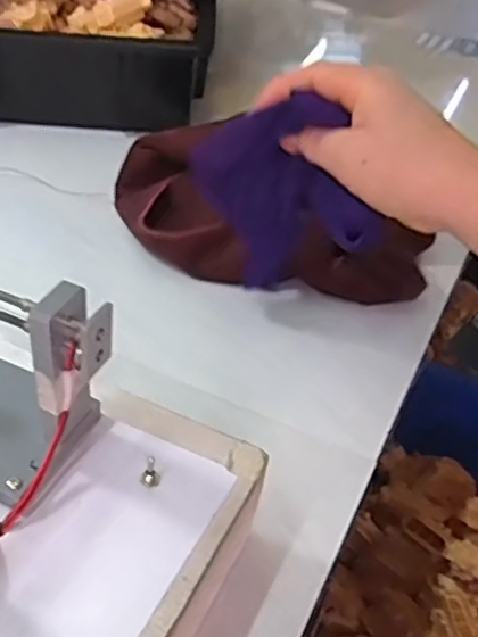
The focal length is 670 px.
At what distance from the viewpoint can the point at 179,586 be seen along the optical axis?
25.9cm

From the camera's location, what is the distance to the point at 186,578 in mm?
262

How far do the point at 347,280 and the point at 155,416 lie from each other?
0.240m

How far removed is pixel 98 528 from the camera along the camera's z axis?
27.4cm

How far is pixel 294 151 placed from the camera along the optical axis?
449mm

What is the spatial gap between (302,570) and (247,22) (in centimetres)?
118.2

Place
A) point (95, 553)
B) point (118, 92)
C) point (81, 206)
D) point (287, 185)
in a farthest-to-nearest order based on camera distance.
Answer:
point (118, 92), point (81, 206), point (287, 185), point (95, 553)

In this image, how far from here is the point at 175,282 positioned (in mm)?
545

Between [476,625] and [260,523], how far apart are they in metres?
0.463

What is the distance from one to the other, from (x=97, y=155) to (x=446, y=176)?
389mm

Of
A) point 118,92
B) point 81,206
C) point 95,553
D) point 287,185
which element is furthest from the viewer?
point 118,92

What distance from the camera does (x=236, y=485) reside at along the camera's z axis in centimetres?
30.3

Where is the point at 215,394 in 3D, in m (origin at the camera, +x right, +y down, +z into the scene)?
(-0.017, 0.053, 0.457)

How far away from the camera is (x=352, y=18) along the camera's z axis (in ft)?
3.777

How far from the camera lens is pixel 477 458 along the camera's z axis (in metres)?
1.013

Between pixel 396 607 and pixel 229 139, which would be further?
pixel 396 607

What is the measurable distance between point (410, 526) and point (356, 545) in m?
0.072

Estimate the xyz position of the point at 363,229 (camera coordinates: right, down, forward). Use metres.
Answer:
(0.072, -0.050, 0.432)

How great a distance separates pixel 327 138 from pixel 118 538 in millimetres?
271

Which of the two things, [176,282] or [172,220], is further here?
[172,220]

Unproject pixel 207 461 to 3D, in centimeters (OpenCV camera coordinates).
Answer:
(-1.5, 6.8, 31.2)

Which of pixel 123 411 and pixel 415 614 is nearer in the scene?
pixel 123 411

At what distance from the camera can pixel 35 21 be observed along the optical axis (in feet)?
2.565
